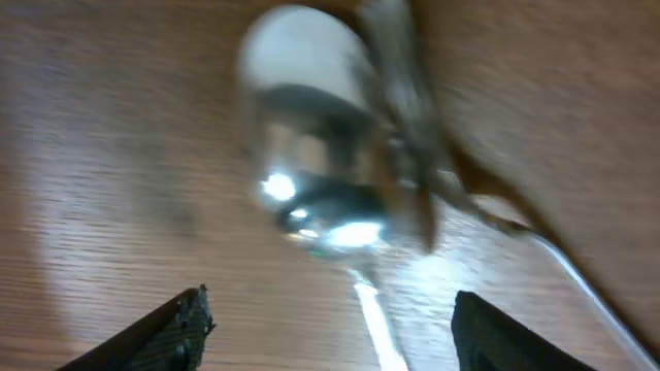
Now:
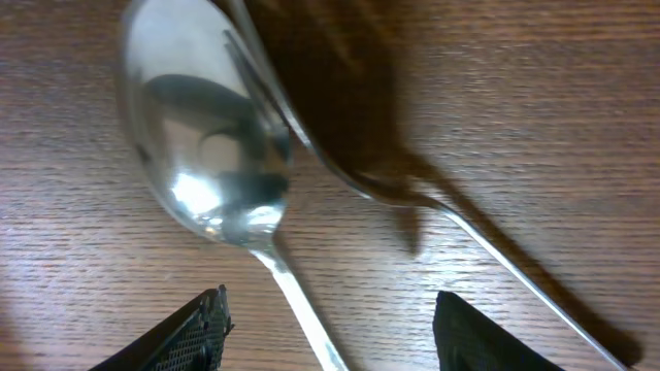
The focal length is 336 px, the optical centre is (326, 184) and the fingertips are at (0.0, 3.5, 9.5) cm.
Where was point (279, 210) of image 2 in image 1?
[377, 226]
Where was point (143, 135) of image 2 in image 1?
[250, 136]
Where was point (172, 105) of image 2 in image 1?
[283, 111]
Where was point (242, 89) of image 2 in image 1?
[356, 101]
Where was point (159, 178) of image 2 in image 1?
[257, 176]
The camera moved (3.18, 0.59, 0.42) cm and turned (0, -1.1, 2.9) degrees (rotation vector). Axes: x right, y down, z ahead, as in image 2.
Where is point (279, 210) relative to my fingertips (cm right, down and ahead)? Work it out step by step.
In image 1: (377, 226)
Lens distortion: small
Corrected for the turn = (377, 226) rotated by (0, 1.1, -2.9) degrees = (386, 223)
Parallax in x = 386 - 279 = 107 px
Pixels from centre = 386 - 326 = 60 px
Depth = (focal length * move right - pixels from centre * move ahead) / parallax = (336 * 3.18 - 60 * 0.42) / 107 = (1068.48 - 25.2) / 107 = 1043.28 / 107 = 9.8 cm
Right of the camera = (x - centre x) * depth / focal length = (279 - 326) * 9.8 / 336 = -1.4 cm
Down from the camera = (y - centre y) * depth / focal length = (210 - 184) * 9.8 / 336 = 0.8 cm
From the fingertips = (right, down, depth) - fingertips = (-1.4, 0.8, 9.8) - (0.0, 3.5, 9.5) = (-1.4, -2.7, 0.3) cm
Would closing now pinch that exact spot? no
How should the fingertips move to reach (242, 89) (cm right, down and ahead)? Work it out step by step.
In image 1: (356, 101)
Lens distortion: small
Corrected for the turn = (356, 101) rotated by (0, 1.1, -2.9) degrees = (358, 99)
Parallax in x = 358 - 242 = 116 px
Pixels from centre = 358 - 326 = 32 px
Depth = (focal length * move right - pixels from centre * move ahead) / parallax = (336 * 3.18 - 32 * 0.42) / 116 = (1068.48 - 13.44) / 116 = 1055.04 / 116 = 9.1 cm
Right of the camera = (x - centre x) * depth / focal length = (242 - 326) * 9.1 / 336 = -2.3 cm
Down from the camera = (y - centre y) * depth / focal length = (89 - 184) * 9.1 / 336 = -2.6 cm
From the fingertips = (right, down, depth) - fingertips = (-2.3, -2.6, 9.1) - (0.0, 3.5, 9.5) = (-2.3, -6.1, -0.4) cm
Would closing now pinch that exact spot? no
